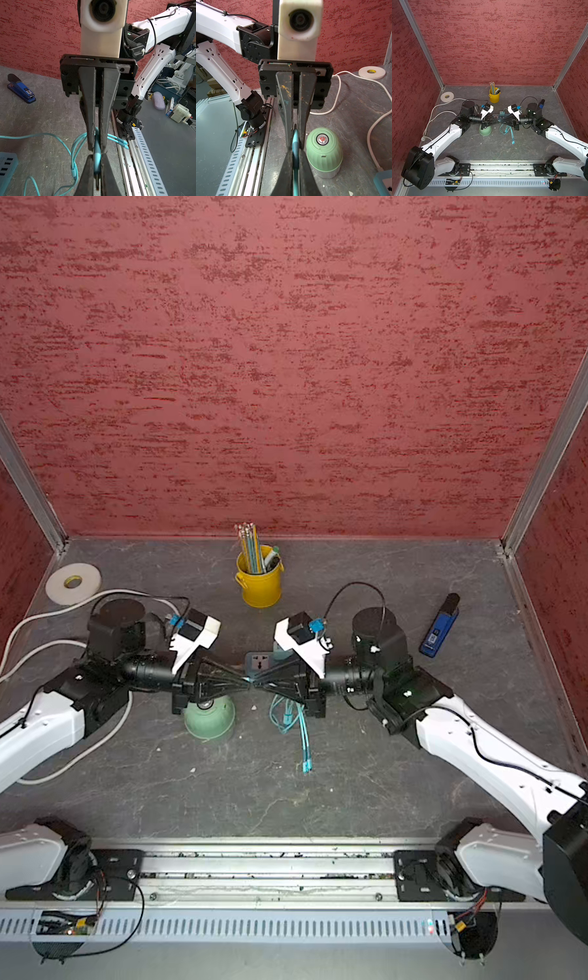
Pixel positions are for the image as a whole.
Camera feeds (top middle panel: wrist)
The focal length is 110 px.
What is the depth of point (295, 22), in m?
0.101
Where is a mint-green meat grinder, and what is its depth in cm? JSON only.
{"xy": [324, 152], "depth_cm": 23.5}
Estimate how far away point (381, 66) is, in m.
0.631
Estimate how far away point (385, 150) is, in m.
0.313
